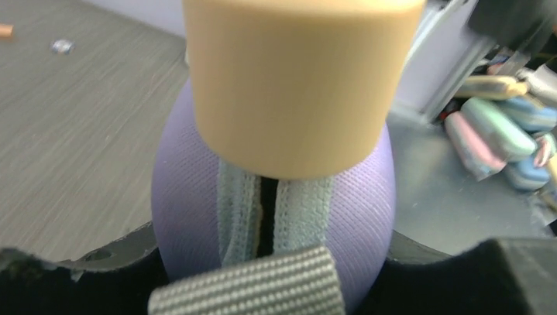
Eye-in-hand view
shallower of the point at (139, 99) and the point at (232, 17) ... the point at (232, 17)
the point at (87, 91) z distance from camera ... 540 mm
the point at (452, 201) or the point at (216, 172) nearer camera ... the point at (216, 172)
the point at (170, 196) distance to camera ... 76 mm
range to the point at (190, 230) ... 75 mm
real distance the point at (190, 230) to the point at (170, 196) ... 9 mm
